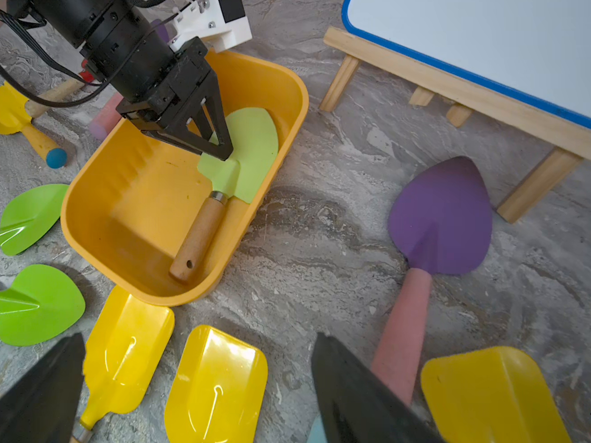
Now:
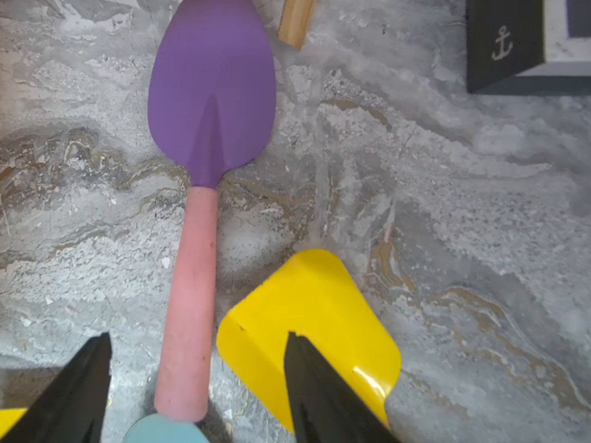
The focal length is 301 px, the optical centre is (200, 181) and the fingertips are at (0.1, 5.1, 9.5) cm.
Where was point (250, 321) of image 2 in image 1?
[446, 378]
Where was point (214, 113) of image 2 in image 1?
[435, 234]
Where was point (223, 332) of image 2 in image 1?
[425, 372]
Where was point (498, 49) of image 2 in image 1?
out of view
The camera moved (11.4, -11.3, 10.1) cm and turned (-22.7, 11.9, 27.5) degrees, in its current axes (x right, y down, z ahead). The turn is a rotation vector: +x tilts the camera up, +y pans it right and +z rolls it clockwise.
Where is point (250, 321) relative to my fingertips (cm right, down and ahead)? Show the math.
Same point in image 1: (446, 378)
Lens distortion: small
Corrected for the turn = (446, 378) rotated by (22.7, -11.9, -27.5) degrees = (365, 137)
Disparity in y = 137 - 321 = -184 px
Pixels from centre = 137 - 181 = -44 px
Depth = (focal length * move down - pixels from centre * move ahead) / disparity = (301 * (-11.3) - (-44) * 10.1) / (-184) = (-3401.3 - (-444.4)) / (-184) = -2956.9 / (-184) = 16.1 cm
Right of the camera ~ 2.7 cm
Down from the camera ~ 7.0 cm
From the fingertips = (right, down, depth) - fingertips = (2.7, 7.0, 16.1) - (0.1, 5.1, 9.5) = (2.6, 1.9, 6.6) cm
Is that point where the fingertips would close? no
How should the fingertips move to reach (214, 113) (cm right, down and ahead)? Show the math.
Same point in image 1: (435, 234)
Lens distortion: small
Corrected for the turn = (435, 234) rotated by (22.7, -11.9, -27.5) degrees = (332, 22)
Disparity in x = 332 - 214 = 118 px
Pixels from centre = 332 - 200 = 132 px
Depth = (focal length * move right - pixels from centre * move ahead) / disparity = (301 * 11.4 - 132 * 10.1) / 118 = (3431.4 - 1333.2) / 118 = 2098.2 / 118 = 17.8 cm
Right of the camera ~ 0.8 cm
Down from the camera ~ -3.7 cm
From the fingertips = (right, down, depth) - fingertips = (0.8, -3.7, 17.8) - (0.1, 5.1, 9.5) = (0.7, -8.8, 8.3) cm
Is that point where the fingertips would close? no
